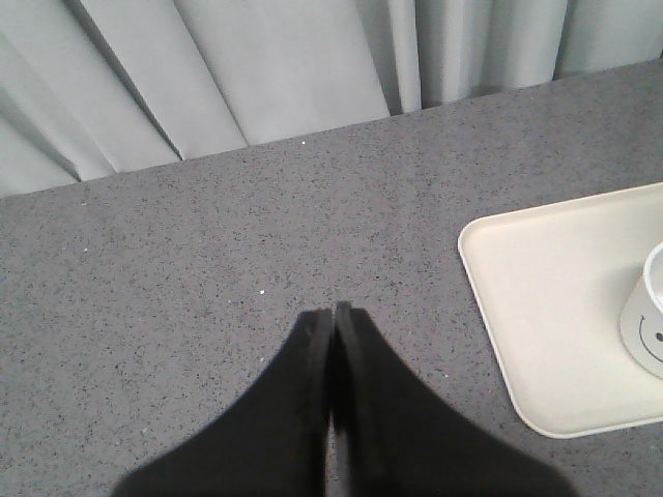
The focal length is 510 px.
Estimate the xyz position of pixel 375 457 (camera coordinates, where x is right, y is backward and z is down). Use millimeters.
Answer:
(5, -63, 29)

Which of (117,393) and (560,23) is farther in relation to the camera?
(560,23)

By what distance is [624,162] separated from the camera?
56.0 centimetres

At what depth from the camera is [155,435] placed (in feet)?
1.508

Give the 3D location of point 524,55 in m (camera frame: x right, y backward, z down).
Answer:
(0.239, -0.637, -0.212)

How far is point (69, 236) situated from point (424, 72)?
0.489m

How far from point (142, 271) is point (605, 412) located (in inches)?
18.60

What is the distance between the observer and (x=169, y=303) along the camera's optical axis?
0.543 m

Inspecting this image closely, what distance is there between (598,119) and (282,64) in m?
0.377

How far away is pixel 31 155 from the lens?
2.096 ft

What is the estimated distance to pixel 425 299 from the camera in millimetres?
499

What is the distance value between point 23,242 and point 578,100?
0.705 metres

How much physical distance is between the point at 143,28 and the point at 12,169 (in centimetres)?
28.8

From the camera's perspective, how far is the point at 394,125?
2.148ft

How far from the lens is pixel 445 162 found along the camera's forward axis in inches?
23.76

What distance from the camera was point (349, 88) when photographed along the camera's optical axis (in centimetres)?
62.5

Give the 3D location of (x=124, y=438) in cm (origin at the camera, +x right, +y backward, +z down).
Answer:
(-18.7, -46.3, 19.2)

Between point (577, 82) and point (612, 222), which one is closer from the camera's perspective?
point (612, 222)

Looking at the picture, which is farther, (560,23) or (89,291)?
(560,23)

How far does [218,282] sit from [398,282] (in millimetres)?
194

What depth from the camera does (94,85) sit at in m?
0.561

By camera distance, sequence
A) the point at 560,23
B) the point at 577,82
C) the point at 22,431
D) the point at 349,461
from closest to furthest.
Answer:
the point at 349,461 → the point at 22,431 → the point at 560,23 → the point at 577,82

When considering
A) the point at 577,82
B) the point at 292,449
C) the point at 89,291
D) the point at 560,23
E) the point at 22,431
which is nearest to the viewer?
the point at 292,449
